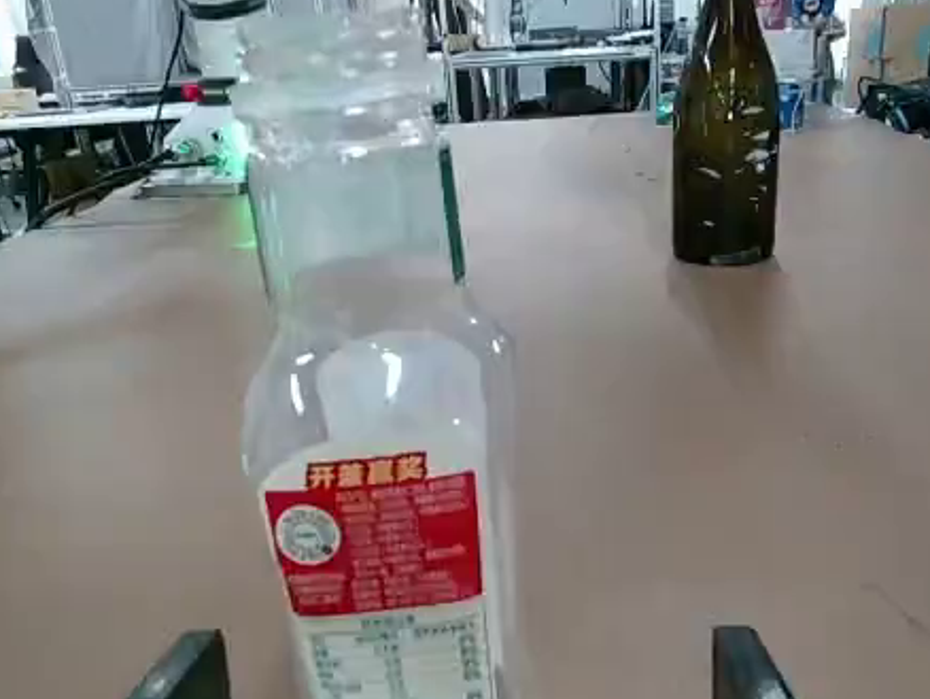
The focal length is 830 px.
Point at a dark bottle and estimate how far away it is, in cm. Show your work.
Position in the image: (725, 149)
Edges: (686, 66), (771, 66)
Apparent size = 771 − 686 = 85 px
Physical size ≈ 6.6 cm
Depth = focal length × physical size / apparent size = 830 × 6.6 / 85 = 64.4 cm
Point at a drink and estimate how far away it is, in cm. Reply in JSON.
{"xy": [376, 440], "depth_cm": 15.5}
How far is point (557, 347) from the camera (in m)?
0.531
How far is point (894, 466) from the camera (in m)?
0.370
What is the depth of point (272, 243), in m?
0.156
